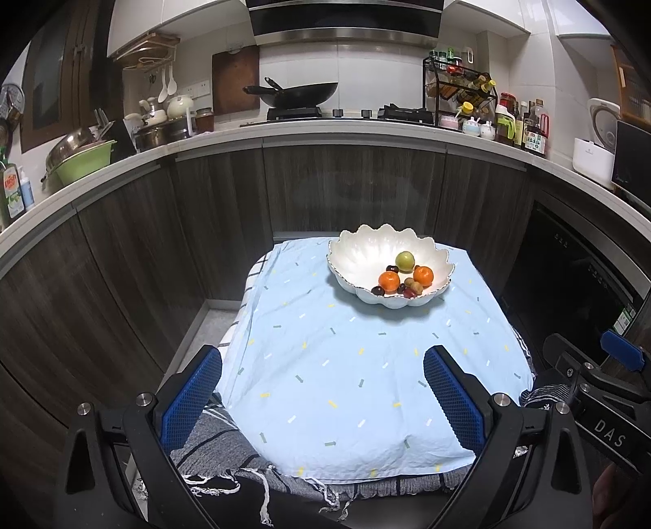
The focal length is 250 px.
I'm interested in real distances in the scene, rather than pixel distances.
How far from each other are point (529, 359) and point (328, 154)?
29.80 inches

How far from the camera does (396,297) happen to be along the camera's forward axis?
41.5 cm

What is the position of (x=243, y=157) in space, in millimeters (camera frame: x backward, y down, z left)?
(-725, -391, 259)

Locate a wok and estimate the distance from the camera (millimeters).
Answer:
(301, 95), 757 millimeters

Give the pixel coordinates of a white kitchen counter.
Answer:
[350,130]

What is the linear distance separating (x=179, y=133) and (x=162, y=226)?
0.633m

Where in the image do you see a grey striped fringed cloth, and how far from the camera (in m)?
[228,448], 0.223 m

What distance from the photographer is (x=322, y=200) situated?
2.636ft

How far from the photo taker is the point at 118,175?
1.622 ft

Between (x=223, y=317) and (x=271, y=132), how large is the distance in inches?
34.02

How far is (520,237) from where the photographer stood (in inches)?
29.82

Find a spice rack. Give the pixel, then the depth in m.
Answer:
(462, 92), 0.799 m

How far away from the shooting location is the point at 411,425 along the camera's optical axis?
0.941ft

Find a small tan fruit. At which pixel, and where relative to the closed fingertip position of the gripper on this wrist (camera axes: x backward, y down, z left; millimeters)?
[411, 282], offset (-387, -23, -194)

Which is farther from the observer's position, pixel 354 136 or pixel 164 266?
pixel 164 266

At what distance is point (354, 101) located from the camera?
103.1 centimetres

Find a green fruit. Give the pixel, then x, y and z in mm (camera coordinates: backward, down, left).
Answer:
[405, 261], at (-559, -36, -194)

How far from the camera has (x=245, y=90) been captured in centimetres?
60.0

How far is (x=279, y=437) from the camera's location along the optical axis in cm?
28.3

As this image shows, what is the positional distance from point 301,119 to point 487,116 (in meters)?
0.845

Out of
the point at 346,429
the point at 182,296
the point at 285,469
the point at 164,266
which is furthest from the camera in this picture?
the point at 182,296

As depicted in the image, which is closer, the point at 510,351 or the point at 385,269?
the point at 510,351

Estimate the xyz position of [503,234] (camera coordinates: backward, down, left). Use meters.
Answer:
(-0.798, -0.170, -0.725)
